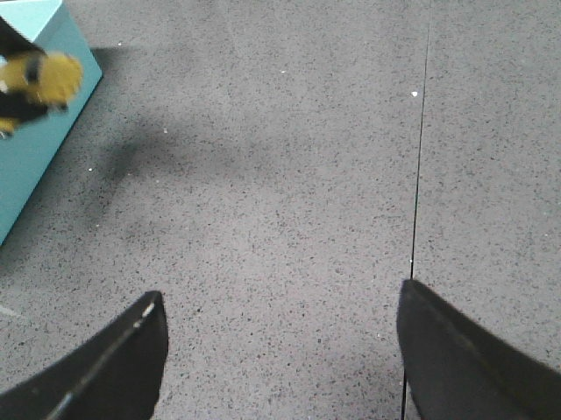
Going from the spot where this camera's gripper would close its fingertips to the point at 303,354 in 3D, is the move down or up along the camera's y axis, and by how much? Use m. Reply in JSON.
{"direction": "down", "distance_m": 0.083}

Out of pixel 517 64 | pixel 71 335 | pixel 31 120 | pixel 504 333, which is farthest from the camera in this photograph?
pixel 517 64

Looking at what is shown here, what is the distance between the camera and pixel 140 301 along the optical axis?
0.343 feet

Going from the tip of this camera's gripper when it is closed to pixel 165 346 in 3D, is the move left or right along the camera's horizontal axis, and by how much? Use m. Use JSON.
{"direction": "left", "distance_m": 0.031}

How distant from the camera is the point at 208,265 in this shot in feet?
1.239

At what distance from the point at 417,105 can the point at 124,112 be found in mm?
332

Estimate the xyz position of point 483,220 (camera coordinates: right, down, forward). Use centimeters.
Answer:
(16.4, 1.7, 34.8)

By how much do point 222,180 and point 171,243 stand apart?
7.9cm

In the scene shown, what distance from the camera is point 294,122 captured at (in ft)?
1.472

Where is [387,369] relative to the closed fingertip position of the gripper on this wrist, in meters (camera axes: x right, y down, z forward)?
(0.074, 0.087, 0.187)

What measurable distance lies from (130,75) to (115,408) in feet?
1.747

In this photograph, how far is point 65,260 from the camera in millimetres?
414

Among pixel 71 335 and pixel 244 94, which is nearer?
pixel 71 335

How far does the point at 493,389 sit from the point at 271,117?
1.350 ft

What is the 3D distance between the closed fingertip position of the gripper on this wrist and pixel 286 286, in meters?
0.239

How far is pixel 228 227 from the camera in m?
0.395

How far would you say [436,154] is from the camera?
15.38 inches

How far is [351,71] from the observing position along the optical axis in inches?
18.59

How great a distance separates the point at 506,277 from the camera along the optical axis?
1.049ft

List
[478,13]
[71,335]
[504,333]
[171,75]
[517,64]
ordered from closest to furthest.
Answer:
[504,333], [71,335], [517,64], [478,13], [171,75]

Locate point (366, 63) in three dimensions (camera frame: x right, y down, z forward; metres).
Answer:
(0.097, -0.149, 0.473)

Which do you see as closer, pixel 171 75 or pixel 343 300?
pixel 343 300

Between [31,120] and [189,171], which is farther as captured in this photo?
[189,171]

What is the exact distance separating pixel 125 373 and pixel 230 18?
560 mm

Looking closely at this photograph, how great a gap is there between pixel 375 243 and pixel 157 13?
0.470 m

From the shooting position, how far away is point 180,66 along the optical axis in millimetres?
540

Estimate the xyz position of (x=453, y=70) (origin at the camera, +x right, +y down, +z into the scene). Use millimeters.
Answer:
(178, -132, 441)
